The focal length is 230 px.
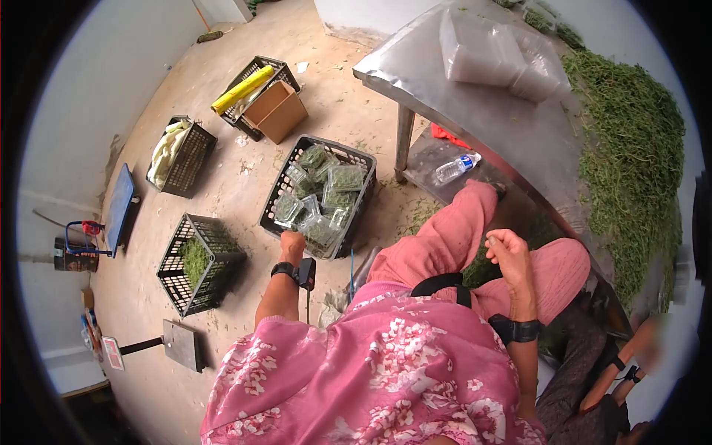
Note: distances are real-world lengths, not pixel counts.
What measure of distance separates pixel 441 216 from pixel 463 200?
6.7 cm

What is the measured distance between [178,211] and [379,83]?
1647mm

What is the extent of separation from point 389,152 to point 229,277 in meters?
1.146

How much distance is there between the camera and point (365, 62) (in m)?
0.342

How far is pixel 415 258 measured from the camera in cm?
39.6

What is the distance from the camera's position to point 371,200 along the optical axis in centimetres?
112.7

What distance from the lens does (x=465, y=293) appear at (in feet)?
1.236

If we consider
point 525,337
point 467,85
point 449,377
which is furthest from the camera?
point 467,85

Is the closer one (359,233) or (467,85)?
(467,85)

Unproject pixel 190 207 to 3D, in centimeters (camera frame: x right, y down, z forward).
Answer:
(-121.6, -15.4, 124.7)

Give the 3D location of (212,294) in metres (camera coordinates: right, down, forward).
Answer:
(-0.909, 0.392, 1.101)

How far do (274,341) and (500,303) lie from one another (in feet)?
1.296

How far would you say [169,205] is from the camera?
1.276 metres

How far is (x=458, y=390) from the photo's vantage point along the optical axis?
0.594ft

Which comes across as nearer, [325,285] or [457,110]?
[457,110]

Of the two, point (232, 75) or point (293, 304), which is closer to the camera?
point (293, 304)

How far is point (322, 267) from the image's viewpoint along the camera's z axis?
1114 millimetres

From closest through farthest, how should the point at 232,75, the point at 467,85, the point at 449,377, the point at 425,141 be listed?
the point at 449,377
the point at 467,85
the point at 425,141
the point at 232,75

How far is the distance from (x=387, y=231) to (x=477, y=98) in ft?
2.634

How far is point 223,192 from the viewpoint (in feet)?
4.006

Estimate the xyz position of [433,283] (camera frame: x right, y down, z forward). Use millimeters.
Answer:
(122, 96, 384)

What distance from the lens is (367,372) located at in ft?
0.595

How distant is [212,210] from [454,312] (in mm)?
1454
